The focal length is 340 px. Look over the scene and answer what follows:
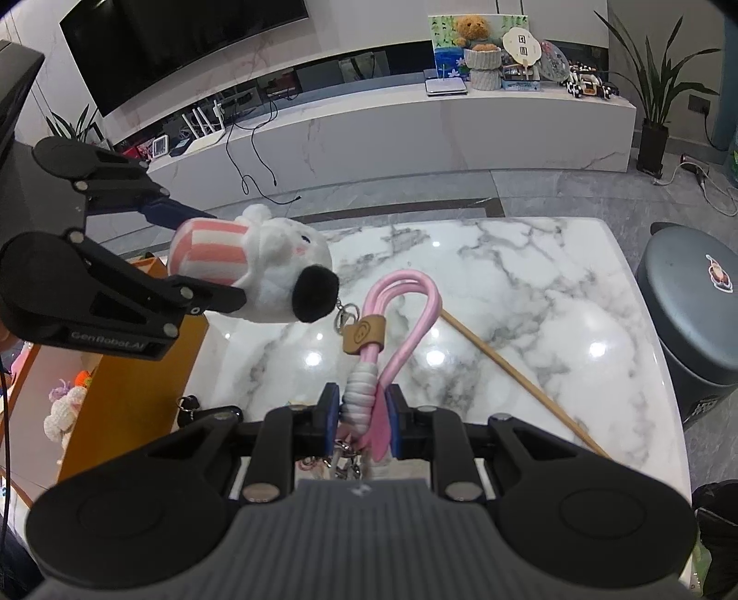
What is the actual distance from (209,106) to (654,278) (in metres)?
1.73

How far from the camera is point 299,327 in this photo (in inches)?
14.26

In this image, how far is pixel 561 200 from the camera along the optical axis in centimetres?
96.1

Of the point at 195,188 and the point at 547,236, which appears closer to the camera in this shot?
the point at 547,236

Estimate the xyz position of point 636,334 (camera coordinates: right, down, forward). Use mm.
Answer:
(256, 15, 251)

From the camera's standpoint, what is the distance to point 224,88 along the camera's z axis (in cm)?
125.7

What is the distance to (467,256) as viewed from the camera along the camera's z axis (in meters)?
0.36

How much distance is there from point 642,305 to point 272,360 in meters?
0.38

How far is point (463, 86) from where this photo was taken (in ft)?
3.12

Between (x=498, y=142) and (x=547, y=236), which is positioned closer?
(x=547, y=236)

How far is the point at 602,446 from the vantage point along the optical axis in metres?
0.21

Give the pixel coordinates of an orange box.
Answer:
(125, 393)

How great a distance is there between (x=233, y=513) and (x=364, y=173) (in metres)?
1.36

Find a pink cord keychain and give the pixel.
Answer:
(397,319)

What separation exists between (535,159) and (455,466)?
129.7 cm

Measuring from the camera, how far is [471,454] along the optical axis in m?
0.07

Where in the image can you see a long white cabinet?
(415,129)

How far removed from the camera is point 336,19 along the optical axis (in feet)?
3.23

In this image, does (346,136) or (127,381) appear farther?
(346,136)

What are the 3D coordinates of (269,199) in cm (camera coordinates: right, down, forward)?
(-39.9, -51.9, 144.2)
